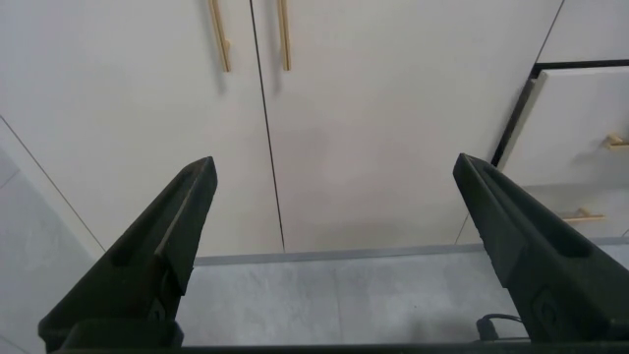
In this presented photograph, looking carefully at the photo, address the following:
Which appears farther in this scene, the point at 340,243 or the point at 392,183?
the point at 340,243

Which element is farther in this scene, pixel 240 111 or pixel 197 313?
pixel 197 313

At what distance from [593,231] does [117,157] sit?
1.036 meters

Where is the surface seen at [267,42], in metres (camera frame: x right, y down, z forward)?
(-0.059, -0.183, 0.419)

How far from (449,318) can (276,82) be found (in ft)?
2.093

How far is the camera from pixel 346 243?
2.373 ft

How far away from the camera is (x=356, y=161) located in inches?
22.25

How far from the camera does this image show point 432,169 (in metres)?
0.587

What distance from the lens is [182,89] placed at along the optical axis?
45.8 cm

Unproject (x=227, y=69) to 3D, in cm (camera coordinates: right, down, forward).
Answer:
(-11.5, -15.2, 43.1)

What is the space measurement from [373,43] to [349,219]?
0.359 metres

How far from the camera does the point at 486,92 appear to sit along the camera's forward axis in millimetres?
488

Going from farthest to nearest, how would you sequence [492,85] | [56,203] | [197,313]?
[197,313] > [56,203] > [492,85]

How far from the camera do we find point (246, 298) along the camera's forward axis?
2.450 ft

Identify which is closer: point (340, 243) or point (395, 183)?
point (395, 183)

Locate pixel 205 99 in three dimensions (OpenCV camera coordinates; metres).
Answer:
(-0.157, -0.121, 0.470)

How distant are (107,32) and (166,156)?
0.654 ft

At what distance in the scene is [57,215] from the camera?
23.76 inches

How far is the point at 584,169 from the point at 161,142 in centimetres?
77.8

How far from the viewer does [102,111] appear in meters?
0.475

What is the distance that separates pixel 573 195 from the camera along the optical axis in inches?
25.98

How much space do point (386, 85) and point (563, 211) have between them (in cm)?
54.2

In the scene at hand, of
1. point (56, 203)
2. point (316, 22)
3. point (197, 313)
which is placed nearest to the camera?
point (316, 22)
